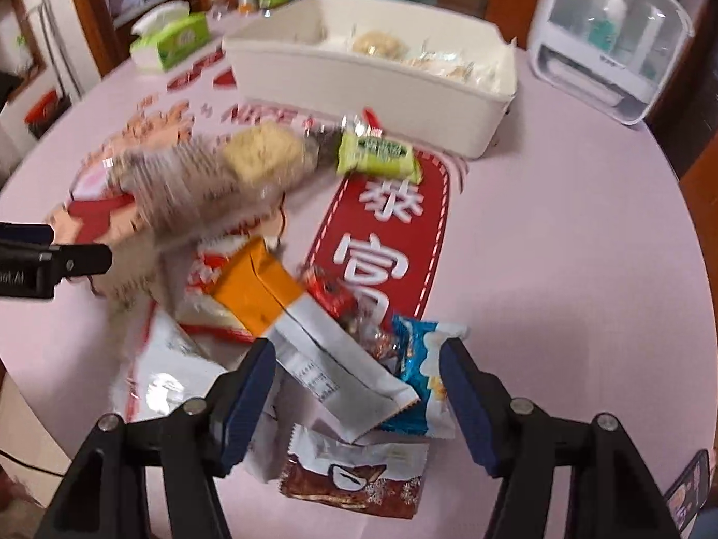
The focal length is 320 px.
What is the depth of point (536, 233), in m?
0.256
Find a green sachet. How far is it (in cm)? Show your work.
Position in the image: (377, 156)
Opposite edges: (338, 152), (418, 162)
Span in pixels = sqrt((418 - 338)**2 + (162 - 152)**2) = 81 px
True span ~ 7.1 cm
Depth = focal length * true span / span in pixels = 320 * 7.1 / 81 = 28.0 cm
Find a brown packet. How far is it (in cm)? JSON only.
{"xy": [377, 479], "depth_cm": 14.9}
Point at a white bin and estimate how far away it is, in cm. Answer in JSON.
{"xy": [294, 56], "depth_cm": 25.7}
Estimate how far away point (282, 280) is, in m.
0.169
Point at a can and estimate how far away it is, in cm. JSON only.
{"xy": [251, 0], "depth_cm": 52.1}
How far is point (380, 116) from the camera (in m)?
0.291
